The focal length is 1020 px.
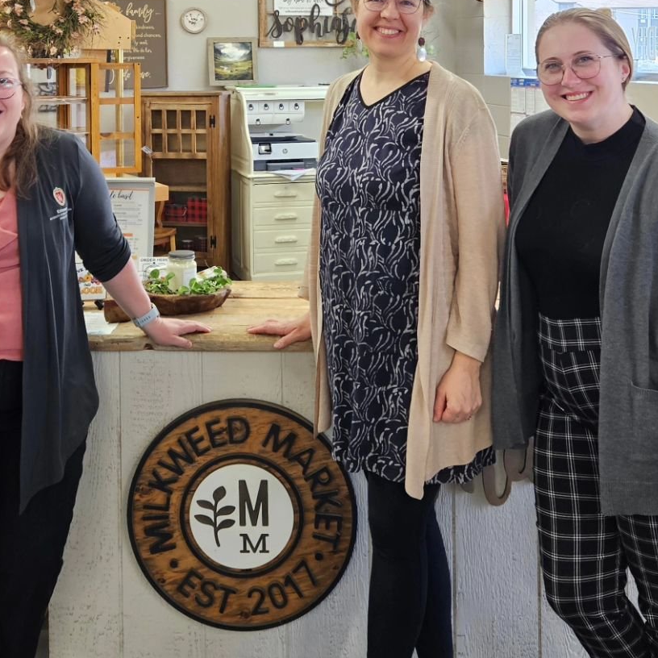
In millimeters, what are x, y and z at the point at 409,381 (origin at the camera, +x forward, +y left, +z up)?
(1938, -149, -98)

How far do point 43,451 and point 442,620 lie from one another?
2.96 ft

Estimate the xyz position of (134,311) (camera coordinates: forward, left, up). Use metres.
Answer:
(2.34, 0.45, 0.04)

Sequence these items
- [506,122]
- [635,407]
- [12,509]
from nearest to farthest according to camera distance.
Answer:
[635,407], [12,509], [506,122]

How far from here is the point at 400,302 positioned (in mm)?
1917

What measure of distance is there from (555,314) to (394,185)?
37cm

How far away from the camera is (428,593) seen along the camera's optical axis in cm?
214

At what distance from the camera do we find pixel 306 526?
2.45 m

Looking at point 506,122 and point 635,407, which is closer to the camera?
point 635,407

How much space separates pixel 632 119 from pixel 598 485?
2.16ft

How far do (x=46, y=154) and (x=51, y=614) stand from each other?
1.16 m

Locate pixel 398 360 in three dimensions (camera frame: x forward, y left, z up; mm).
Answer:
(1940, -130, -59)

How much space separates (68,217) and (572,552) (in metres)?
1.18

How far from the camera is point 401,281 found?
1.91m

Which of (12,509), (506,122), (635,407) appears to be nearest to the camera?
(635,407)

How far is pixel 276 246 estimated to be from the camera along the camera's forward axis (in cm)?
692

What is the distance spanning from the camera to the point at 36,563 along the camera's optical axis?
2202 millimetres

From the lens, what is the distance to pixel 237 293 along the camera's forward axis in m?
2.90

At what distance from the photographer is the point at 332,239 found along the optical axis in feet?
6.57

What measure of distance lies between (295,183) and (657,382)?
5.19 m

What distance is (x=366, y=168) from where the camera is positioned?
75.0 inches

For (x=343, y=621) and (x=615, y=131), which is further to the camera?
(x=343, y=621)

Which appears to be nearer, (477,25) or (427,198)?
(427,198)
